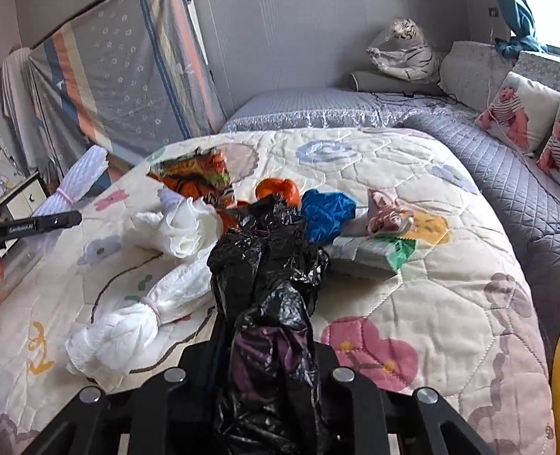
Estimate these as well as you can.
**How far away does point (151, 318) sit from the point where this was shot? Report lengths in feet.**
0.7

**Please tell me the depth of point (320, 27) as seen from the camera. Report lengths in feet.**
6.0

**How much larger is the depth of point (122, 49) than that of point (246, 357)? Report lengths in feet.**
4.6

**If I'm looking through this camera, how far away is point (83, 169)? Report lengths in feet.**
0.9

**Would you say point (129, 86) sits under 9.1 feet away from the camera? Reply YES or NO.**
YES

**Work out how far point (322, 51) is from the camera's viewpoint. Report lengths in feet.**
6.4

**Kindly provide the distance between point (322, 51) and point (246, 357). Report lengths in feet.**
7.8

